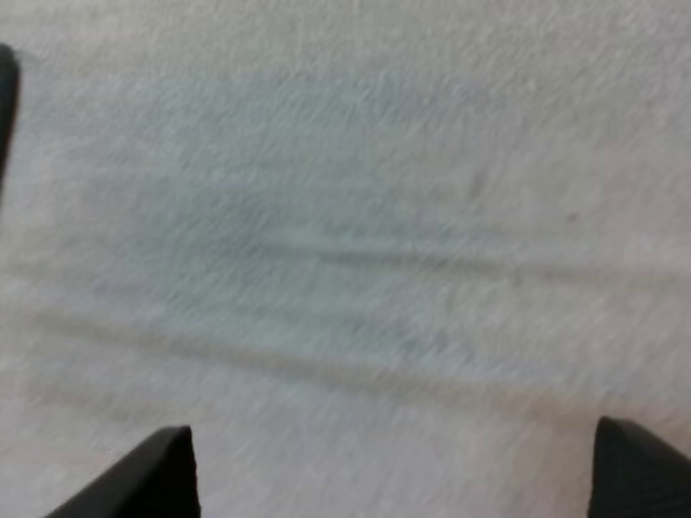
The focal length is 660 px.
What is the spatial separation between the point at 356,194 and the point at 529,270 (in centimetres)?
12.0

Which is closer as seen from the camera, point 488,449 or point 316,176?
point 488,449

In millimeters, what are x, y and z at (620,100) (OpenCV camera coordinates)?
(153, -97, 381)

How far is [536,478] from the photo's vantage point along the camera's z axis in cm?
34.6

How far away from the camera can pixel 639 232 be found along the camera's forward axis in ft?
1.178

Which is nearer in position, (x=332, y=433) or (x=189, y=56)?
(x=332, y=433)

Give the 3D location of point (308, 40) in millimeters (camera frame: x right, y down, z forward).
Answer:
(-32, -163, 470)

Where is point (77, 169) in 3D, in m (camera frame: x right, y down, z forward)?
(-0.215, -0.077, 0.516)

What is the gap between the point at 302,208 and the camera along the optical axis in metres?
0.436

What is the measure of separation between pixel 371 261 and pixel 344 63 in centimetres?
14.5

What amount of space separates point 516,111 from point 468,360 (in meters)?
0.154

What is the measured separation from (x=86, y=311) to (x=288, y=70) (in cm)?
22.5

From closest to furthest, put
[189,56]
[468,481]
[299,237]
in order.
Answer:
[468,481] < [299,237] < [189,56]

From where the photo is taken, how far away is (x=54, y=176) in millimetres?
522

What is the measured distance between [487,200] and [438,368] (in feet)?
0.342

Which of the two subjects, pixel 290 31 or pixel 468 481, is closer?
pixel 468 481

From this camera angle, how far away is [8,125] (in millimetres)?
552

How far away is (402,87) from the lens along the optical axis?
1.421 ft

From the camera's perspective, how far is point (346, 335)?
1.321 feet

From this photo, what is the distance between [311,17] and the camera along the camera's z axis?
1.554 feet

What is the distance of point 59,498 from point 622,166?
413 mm

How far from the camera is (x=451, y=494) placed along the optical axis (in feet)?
1.176

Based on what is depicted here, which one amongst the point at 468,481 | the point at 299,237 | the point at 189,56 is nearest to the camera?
the point at 468,481
